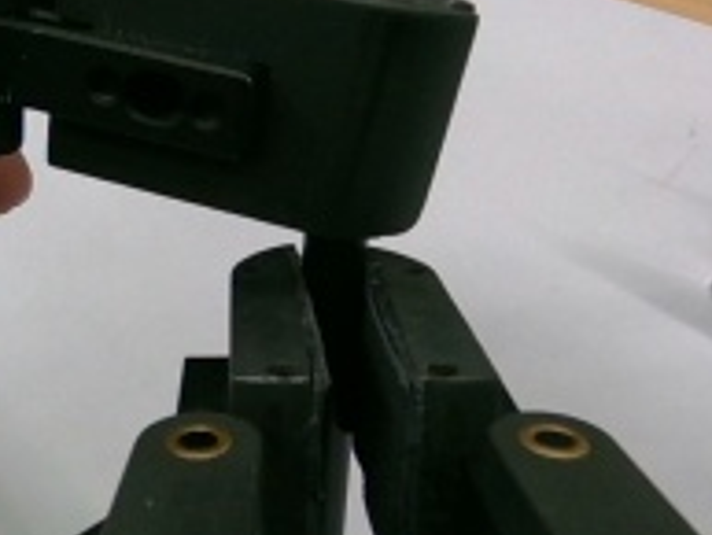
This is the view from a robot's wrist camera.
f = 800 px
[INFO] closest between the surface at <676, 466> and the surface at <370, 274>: the surface at <370, 274>
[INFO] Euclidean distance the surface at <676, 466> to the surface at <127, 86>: 20.6 centimeters
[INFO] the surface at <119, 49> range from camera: 8.0 centimeters
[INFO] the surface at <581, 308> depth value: 28.4 centimeters
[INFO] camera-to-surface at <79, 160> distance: 8.7 centimeters
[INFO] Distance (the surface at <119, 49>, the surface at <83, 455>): 18.4 centimeters
